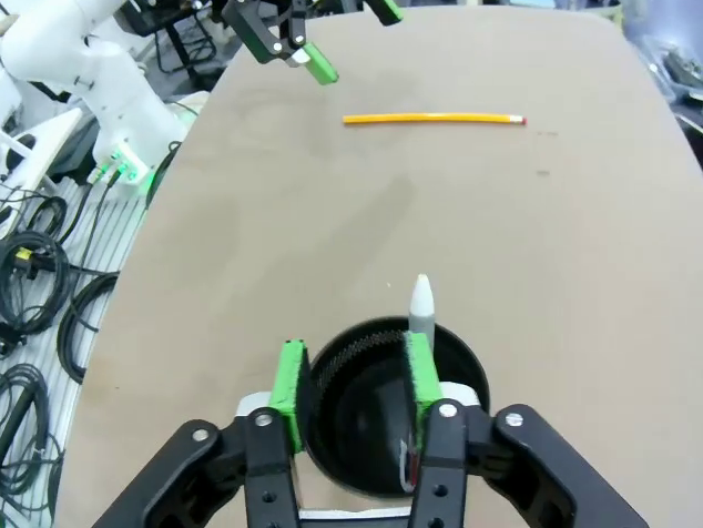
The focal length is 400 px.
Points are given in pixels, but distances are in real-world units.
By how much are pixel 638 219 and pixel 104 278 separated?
2.204 ft

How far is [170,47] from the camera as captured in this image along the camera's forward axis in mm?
2640

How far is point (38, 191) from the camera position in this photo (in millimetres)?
750

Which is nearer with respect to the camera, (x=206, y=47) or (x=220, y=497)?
(x=220, y=497)

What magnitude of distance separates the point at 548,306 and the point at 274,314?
204 mm

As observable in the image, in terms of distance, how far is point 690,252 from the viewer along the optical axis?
249 millimetres

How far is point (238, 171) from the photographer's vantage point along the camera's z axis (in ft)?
1.321

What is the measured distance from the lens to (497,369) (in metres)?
0.247

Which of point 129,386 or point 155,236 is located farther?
point 155,236

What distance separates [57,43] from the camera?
1.316ft

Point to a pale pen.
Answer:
[421,300]

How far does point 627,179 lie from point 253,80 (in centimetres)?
46.6

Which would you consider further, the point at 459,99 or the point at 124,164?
the point at 124,164

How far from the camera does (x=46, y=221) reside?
693 mm

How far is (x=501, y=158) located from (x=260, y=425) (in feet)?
1.044

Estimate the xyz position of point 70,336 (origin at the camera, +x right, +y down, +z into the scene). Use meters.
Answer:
(-0.433, 0.110, 0.507)

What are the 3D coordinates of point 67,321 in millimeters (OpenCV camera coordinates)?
(-442, 87, 513)

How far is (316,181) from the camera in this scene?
37.0 cm
